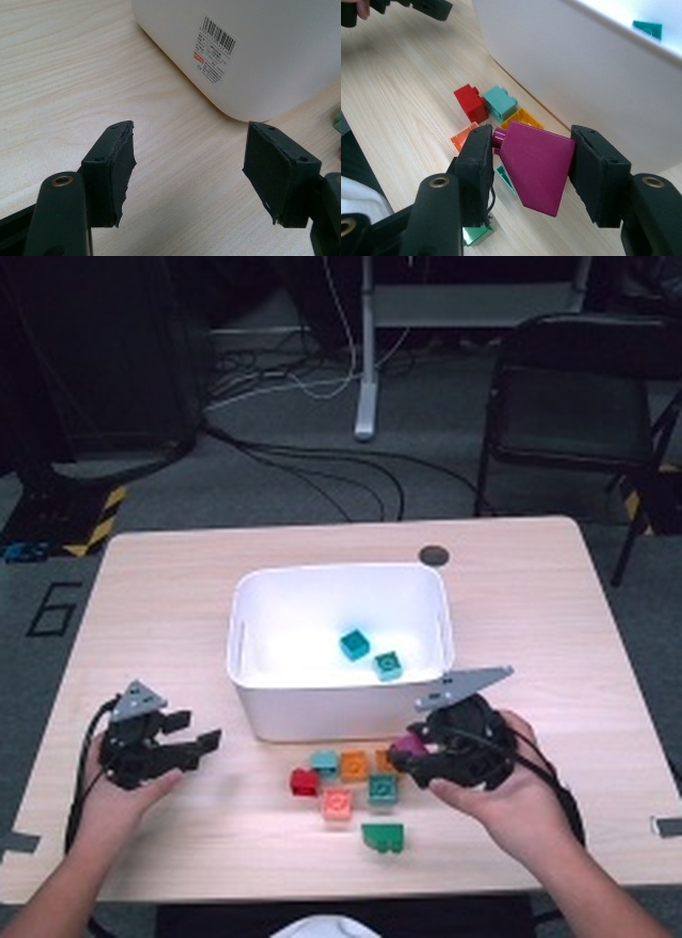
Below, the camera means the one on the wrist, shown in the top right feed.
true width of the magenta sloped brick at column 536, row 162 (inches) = 1.0
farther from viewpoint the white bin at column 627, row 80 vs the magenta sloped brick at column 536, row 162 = white bin
